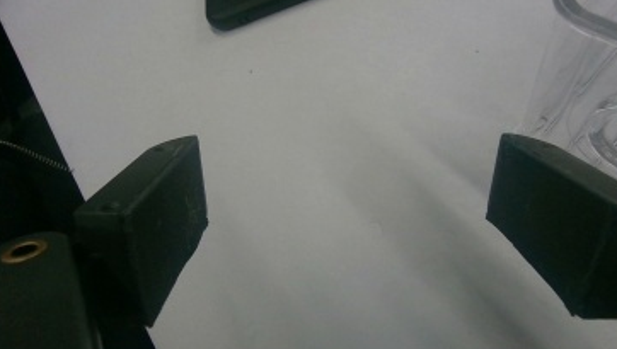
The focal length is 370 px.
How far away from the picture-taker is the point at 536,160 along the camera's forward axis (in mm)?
81

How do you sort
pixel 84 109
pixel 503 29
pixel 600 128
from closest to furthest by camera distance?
pixel 600 128, pixel 503 29, pixel 84 109

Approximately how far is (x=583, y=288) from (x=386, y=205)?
81 millimetres

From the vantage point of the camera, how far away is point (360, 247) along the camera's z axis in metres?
0.144

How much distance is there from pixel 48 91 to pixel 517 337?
30.1cm

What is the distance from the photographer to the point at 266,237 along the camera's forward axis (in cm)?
16.0

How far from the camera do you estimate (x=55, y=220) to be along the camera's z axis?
0.215 metres

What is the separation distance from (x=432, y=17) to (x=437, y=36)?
1.2 centimetres

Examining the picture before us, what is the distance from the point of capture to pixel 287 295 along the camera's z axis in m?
0.148

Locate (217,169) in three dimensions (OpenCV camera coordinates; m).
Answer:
(-0.044, -0.003, 0.183)

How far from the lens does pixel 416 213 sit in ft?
0.464

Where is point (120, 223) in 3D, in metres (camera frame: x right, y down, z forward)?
(-0.033, 0.009, 0.067)

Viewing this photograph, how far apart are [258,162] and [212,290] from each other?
6.0 cm

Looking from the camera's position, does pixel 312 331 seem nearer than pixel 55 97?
Yes

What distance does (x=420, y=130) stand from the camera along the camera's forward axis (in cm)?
15.3

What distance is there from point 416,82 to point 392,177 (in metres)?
0.046

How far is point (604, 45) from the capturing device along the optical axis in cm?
13.9

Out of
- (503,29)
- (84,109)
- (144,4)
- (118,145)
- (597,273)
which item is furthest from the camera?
(144,4)

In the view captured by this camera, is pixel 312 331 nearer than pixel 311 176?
Yes

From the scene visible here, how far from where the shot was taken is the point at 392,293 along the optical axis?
0.441 ft

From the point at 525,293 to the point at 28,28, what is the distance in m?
0.376

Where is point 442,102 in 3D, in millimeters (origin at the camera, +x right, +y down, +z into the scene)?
(57, -30, 154)
